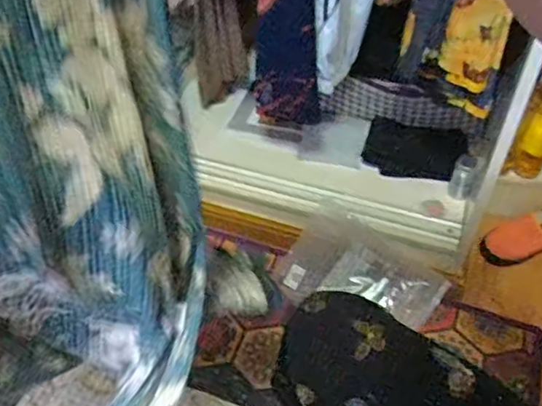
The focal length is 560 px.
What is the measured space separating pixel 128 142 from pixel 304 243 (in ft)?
2.980

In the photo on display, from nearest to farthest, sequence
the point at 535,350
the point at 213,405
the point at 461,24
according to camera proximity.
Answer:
the point at 213,405 < the point at 461,24 < the point at 535,350

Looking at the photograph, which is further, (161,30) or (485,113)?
(485,113)

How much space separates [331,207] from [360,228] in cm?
7.4

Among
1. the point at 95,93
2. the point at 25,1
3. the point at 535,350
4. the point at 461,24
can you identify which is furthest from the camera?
the point at 535,350

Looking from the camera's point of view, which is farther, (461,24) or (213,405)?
(461,24)

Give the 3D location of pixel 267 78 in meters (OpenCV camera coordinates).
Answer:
(-0.007, -0.237, 1.062)

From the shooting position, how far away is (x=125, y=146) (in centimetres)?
27.7

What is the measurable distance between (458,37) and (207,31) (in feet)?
1.868

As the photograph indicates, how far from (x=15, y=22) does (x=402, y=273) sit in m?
1.004

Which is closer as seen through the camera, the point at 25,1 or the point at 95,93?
the point at 25,1

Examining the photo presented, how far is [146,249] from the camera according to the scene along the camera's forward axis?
0.304m

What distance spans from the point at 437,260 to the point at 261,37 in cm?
55.7

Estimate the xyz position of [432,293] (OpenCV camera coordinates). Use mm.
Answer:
(319, 180, 1131)

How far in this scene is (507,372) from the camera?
1.078 m

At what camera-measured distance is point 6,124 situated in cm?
22.2

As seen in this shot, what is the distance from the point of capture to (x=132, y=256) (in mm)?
299

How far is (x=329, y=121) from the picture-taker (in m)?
1.320

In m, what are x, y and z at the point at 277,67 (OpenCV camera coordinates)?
(0.012, -0.251, 1.036)

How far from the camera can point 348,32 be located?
99.0 centimetres

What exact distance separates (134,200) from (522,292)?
108.2 cm

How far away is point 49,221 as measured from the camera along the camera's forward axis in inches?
10.05

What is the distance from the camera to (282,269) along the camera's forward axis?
118.5 centimetres
